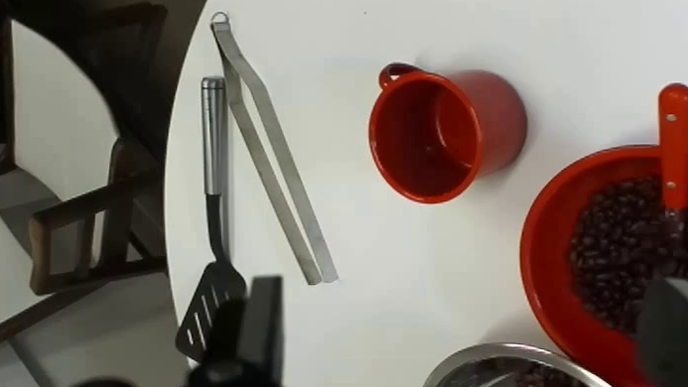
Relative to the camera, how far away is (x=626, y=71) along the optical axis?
49.4 cm

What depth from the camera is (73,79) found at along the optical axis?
1585mm

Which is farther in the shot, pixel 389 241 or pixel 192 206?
pixel 192 206

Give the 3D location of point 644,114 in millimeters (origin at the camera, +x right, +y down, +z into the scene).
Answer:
(200, -52, 492)

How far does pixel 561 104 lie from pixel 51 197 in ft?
5.496

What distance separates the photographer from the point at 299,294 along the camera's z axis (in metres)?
0.760

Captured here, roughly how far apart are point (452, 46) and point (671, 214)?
0.203 m

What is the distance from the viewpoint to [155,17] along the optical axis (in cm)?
209.9

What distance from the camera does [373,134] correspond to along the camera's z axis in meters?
0.539

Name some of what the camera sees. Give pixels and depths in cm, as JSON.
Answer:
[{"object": "round red bowl", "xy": [545, 265], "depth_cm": 53.4}]

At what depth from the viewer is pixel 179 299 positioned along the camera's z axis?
0.899 metres

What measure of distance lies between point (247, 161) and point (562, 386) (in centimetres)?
38.0

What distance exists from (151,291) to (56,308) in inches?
10.66

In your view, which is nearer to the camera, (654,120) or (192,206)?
(654,120)

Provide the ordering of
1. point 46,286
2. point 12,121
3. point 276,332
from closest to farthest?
1. point 276,332
2. point 46,286
3. point 12,121

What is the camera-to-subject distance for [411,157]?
1.853ft

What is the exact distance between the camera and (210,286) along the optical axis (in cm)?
82.8

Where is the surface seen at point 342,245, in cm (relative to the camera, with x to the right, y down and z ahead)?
(-0.2, 5.1, 70.3)
